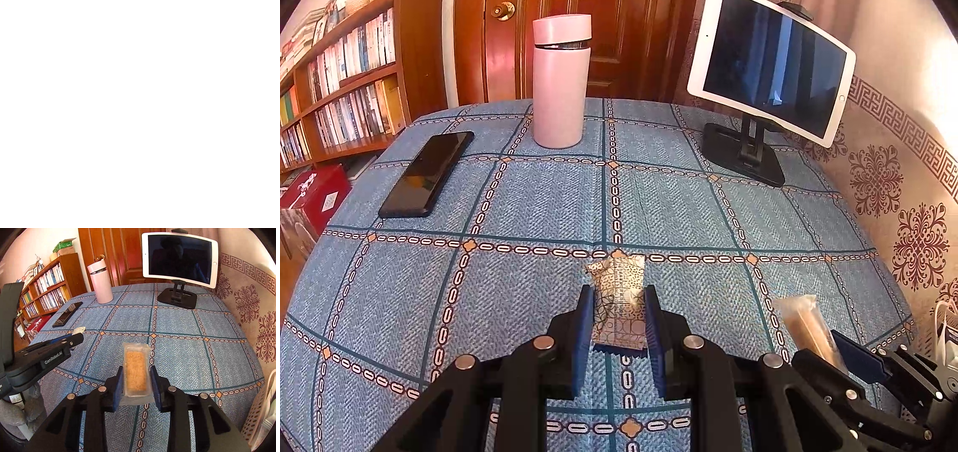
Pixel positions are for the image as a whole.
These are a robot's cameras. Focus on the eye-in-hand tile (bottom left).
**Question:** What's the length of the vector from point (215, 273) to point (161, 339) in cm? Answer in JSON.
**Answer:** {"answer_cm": 26.4}

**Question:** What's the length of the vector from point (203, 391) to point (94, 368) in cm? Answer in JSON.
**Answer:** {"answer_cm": 20.3}

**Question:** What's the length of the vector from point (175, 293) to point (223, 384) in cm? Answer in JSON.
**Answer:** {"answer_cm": 30.7}

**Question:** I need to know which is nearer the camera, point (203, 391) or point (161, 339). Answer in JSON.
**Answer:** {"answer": "point (203, 391)"}

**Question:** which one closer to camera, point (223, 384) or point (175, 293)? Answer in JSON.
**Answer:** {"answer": "point (223, 384)"}

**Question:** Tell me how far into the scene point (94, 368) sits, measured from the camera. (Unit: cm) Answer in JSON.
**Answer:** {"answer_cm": 19.2}

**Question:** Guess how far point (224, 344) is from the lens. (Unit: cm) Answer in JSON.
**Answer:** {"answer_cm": 18.8}

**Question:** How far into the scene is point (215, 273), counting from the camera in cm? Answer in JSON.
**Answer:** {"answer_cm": 19.7}

